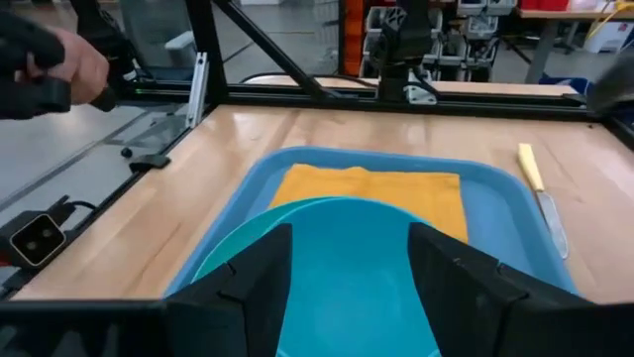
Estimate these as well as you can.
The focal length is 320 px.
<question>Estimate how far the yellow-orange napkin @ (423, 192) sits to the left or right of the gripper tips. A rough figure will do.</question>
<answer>Right: 12 cm.</answer>
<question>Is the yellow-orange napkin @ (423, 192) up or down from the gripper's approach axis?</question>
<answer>Down.</answer>
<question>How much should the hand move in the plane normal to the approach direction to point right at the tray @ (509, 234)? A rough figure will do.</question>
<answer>Right: 20 cm; down: 12 cm.</answer>
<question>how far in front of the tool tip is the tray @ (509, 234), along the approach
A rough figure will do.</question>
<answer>21 cm.</answer>
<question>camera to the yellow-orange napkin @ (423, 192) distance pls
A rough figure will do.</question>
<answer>40 cm.</answer>
